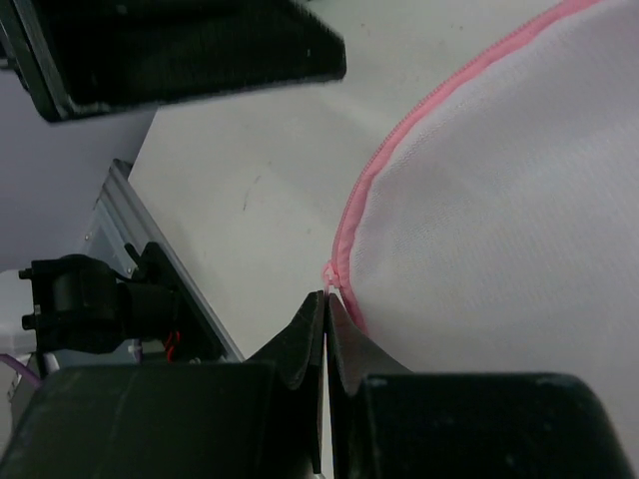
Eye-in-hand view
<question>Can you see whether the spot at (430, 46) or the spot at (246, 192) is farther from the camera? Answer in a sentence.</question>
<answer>Seen from the camera, of the spot at (430, 46) and the spot at (246, 192) the further one is the spot at (246, 192).</answer>
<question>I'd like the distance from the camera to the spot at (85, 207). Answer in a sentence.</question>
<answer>From the lens, the spot at (85, 207) is about 634 millimetres away.</answer>
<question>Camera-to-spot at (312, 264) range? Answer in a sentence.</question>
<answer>From where the picture was taken, the spot at (312, 264) is about 351 millimetres away.</answer>
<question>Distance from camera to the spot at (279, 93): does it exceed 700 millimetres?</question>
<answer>No</answer>
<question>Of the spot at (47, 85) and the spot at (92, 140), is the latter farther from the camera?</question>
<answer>Yes</answer>
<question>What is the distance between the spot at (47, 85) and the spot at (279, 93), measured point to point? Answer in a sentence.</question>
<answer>Between the spot at (47, 85) and the spot at (279, 93), the distance is 325 millimetres.</answer>
